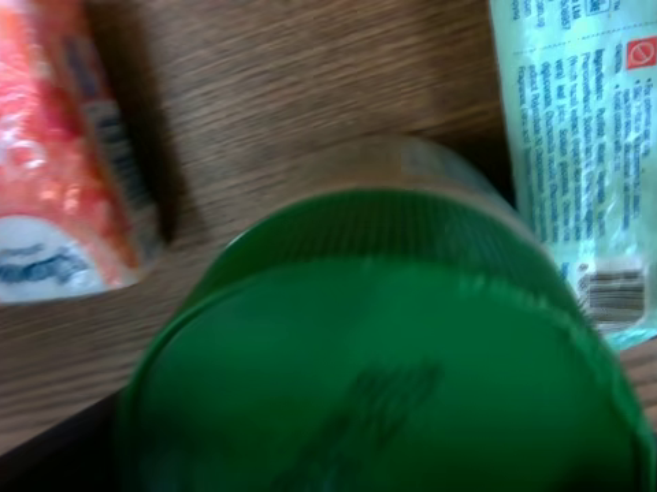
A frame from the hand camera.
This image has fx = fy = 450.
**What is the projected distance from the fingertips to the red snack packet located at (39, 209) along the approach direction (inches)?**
1.2 inches.

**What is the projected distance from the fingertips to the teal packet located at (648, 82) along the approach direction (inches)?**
0.8 inches.

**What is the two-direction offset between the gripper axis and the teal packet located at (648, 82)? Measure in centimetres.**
Right 5.8 centimetres, up 6.4 centimetres.

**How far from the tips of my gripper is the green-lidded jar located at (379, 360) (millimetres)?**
50 millimetres.

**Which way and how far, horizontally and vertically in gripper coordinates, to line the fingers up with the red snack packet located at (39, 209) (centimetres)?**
Left 7.8 centimetres, up 3.4 centimetres.

